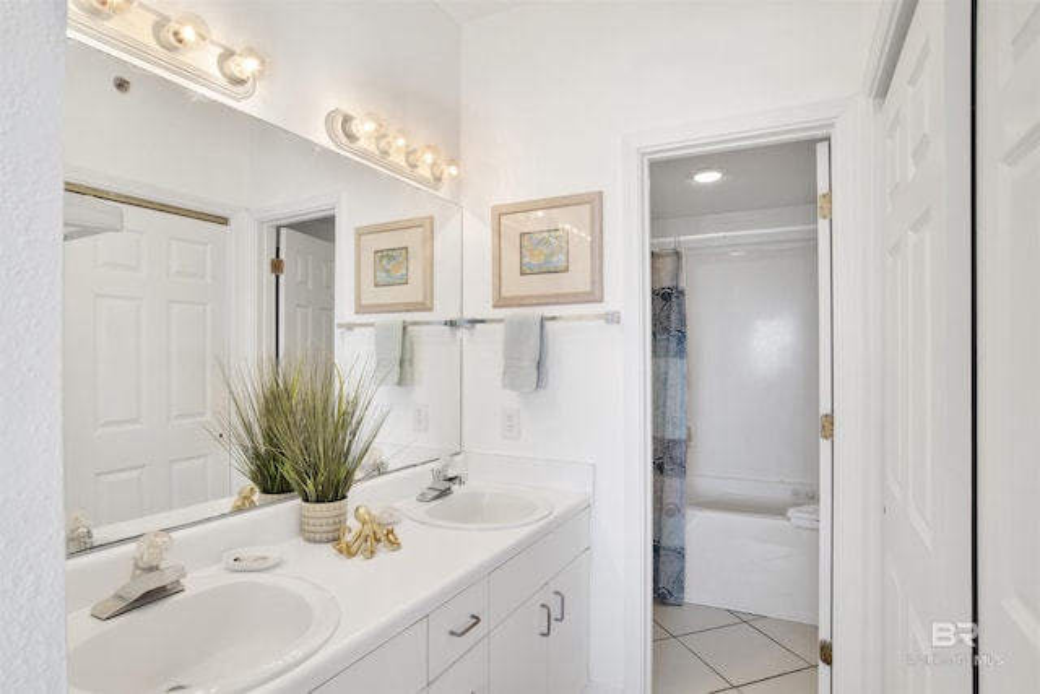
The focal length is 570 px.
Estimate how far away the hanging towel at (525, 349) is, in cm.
216.2
